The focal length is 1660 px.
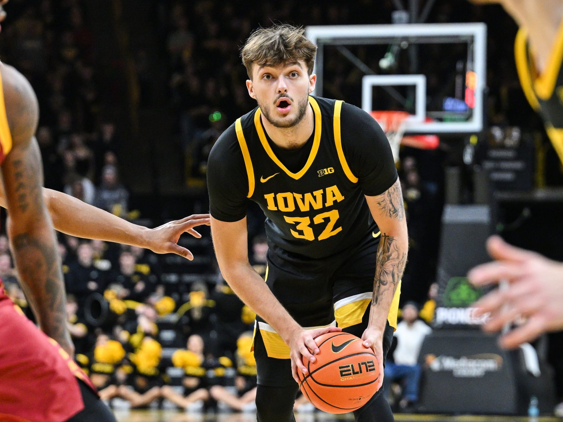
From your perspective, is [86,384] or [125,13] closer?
[86,384]

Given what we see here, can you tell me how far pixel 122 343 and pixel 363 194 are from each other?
15444mm

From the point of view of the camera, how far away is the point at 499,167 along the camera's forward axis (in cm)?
2713

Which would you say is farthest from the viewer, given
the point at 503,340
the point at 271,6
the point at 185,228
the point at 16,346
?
the point at 271,6

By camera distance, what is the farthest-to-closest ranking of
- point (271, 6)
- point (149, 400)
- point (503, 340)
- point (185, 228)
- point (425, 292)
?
point (271, 6)
point (425, 292)
point (149, 400)
point (185, 228)
point (503, 340)

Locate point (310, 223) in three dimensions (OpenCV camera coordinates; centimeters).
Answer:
(16, 7, 900)

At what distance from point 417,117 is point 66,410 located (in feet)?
57.4

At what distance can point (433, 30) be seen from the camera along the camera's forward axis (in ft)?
73.9

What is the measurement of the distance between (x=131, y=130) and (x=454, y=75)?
43.5 ft

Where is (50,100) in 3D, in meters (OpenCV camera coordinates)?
(-4.76, -2.28, 34.19)

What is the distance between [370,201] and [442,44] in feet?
48.9

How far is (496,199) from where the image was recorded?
84.0 ft

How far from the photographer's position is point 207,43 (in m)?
34.7

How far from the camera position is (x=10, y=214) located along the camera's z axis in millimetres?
5925

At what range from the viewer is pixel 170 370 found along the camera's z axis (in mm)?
23802

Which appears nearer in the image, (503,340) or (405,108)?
(503,340)

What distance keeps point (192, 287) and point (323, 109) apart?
57.9ft

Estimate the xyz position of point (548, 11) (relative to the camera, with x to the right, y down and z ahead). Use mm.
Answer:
(767, -574, 4764)

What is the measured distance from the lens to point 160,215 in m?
32.8

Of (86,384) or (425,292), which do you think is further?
(425,292)

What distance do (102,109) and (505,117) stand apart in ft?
29.7

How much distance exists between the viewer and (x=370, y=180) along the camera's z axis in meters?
8.70

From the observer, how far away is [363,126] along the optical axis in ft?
28.5
